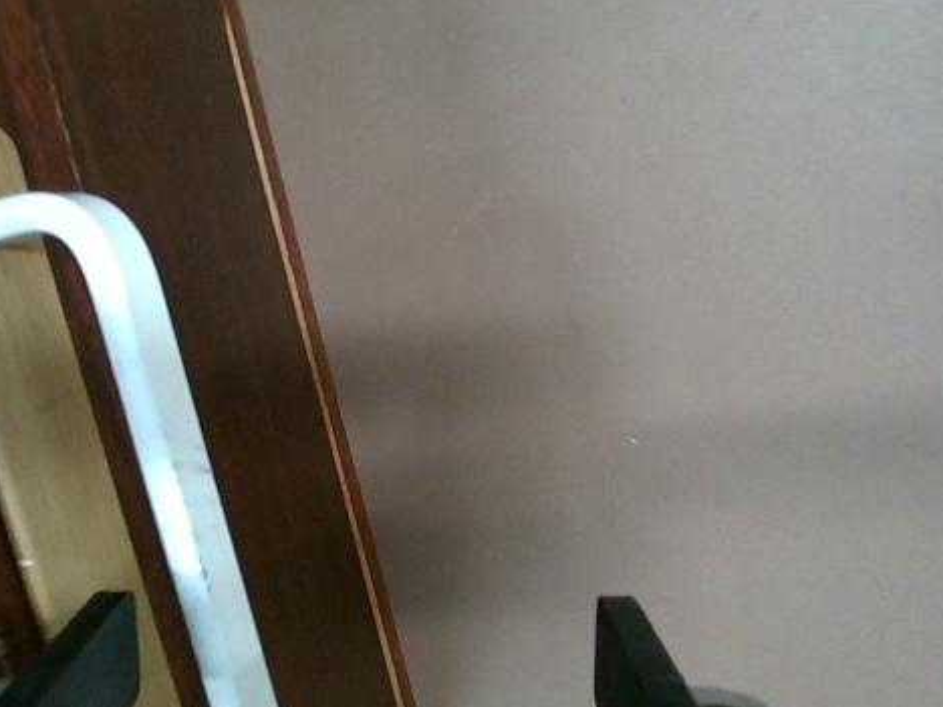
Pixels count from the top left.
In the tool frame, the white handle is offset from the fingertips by 1.8 in left, 3.2 in up and 0.6 in back.
